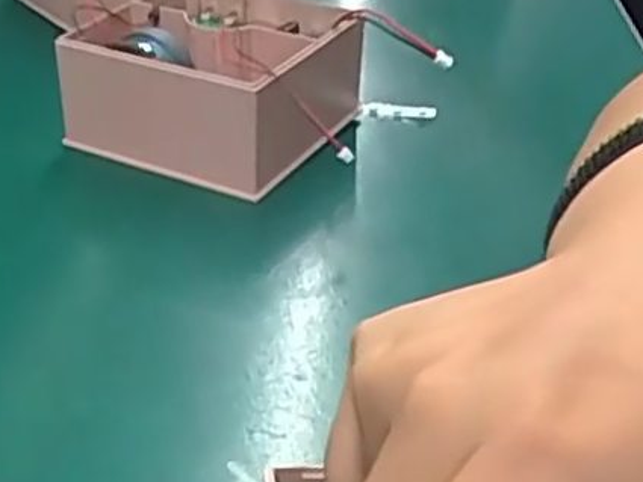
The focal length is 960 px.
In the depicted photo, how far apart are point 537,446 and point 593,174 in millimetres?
126

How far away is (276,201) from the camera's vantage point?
0.40 m

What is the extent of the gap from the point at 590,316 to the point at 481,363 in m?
0.02

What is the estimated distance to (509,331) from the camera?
0.16 metres

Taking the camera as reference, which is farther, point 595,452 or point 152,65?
point 152,65

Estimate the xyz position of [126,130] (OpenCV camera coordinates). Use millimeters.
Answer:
(-83, -47, 407)

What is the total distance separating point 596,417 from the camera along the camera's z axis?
0.14 metres

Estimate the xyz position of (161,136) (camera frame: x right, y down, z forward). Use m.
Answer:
(-0.067, -0.043, 0.398)

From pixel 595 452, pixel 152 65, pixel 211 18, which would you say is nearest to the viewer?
pixel 595 452

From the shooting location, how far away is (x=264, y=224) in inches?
15.91

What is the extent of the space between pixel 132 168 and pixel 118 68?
4.6cm

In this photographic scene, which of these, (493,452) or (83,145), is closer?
(493,452)

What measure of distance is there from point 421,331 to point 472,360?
0.059ft

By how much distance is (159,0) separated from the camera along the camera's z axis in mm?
447

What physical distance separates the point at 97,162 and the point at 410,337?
0.28 metres

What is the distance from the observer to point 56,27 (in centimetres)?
55.9

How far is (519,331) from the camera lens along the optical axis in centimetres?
16.2

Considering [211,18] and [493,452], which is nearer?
[493,452]

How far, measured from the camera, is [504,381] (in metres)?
0.15

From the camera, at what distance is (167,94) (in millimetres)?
384

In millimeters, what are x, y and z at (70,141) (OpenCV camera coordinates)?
(-112, -45, 424)

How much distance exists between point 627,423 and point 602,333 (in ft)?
0.06

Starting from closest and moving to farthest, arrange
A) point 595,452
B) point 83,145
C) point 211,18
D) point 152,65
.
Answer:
point 595,452
point 152,65
point 83,145
point 211,18
